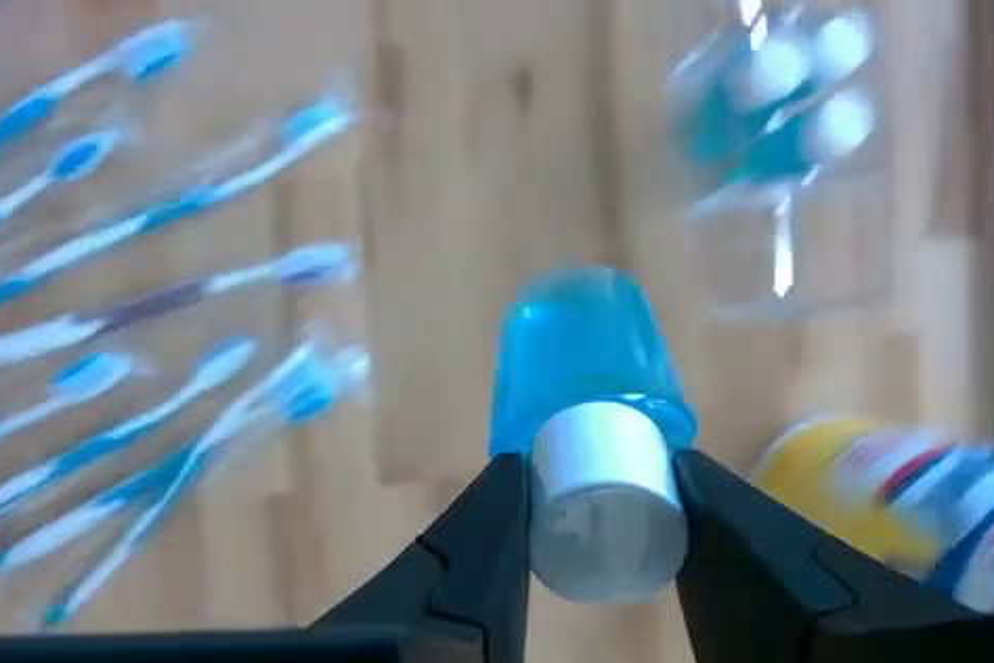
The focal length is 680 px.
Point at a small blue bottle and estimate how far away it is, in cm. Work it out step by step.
Position in the image: (581, 378)
Opposite edges: (491, 435), (693, 435)
Size in the image = 693 - 491 = 202 px
True size: about 3.3 cm
Distance = focal length * true size / size in the image = 680 * 3.3 / 202 = 11.1 cm
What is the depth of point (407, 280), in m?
0.34
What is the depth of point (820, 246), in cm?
37.6
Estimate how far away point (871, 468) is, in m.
0.30
